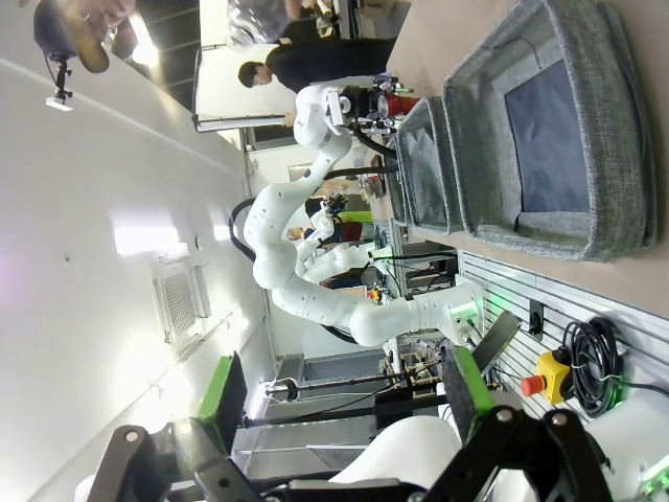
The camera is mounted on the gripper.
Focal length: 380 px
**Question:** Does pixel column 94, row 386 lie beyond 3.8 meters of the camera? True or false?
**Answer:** false

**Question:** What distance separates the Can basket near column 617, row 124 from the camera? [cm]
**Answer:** Close to 20.9 centimeters.

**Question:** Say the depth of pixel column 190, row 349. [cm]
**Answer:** Somewhere near 316.1 centimeters.

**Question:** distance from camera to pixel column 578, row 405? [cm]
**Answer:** Roughly 55.8 centimeters.

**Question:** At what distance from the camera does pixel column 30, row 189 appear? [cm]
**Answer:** About 149.2 centimeters from the camera.

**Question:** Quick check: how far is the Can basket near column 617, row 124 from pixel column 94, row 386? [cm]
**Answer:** Roughly 237.6 centimeters.

